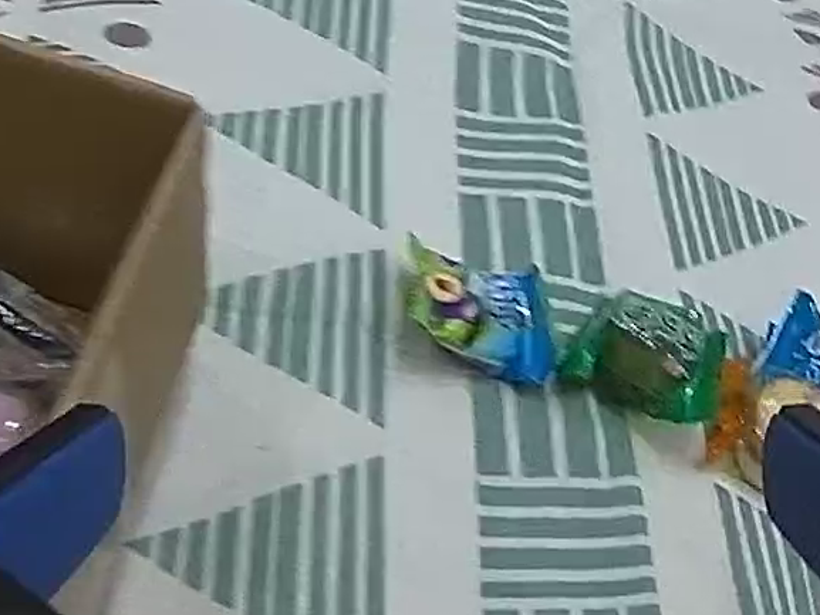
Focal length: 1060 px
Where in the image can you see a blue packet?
column 815, row 347
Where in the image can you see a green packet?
column 651, row 354
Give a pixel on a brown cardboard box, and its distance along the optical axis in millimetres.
column 139, row 269, 199 mm
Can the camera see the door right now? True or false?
False.
